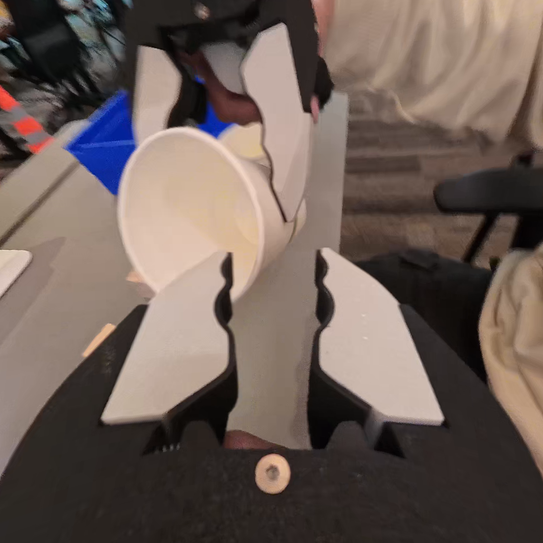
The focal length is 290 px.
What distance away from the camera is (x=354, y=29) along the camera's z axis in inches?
8.43

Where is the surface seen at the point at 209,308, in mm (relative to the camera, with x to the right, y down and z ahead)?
(-19, 12, 91)

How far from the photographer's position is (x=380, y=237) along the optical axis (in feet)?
4.30

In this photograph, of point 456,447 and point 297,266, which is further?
point 297,266

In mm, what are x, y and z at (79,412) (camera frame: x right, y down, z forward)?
(-41, 30, 63)

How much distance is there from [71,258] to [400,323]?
0.52 m

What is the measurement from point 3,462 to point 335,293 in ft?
1.26

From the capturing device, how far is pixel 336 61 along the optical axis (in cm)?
23.0

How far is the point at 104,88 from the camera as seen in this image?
3368mm

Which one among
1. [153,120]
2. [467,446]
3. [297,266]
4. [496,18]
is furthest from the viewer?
[297,266]

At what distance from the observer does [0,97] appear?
57.44 inches

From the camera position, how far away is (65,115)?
9.654ft

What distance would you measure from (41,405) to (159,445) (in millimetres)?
354

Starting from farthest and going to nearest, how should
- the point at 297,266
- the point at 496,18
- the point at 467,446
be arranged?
the point at 297,266
the point at 496,18
the point at 467,446

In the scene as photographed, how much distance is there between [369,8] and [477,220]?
1353mm

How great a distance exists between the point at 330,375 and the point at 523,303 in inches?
15.57

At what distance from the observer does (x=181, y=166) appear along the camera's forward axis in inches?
6.26

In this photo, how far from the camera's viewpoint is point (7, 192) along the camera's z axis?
63.6 centimetres

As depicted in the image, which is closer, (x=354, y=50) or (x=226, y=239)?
(x=226, y=239)

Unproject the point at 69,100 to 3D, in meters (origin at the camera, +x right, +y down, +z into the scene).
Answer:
(-1.903, -1.611, 2.786)

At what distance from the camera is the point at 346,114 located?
56.7 cm

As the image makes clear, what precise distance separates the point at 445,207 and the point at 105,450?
0.50 metres
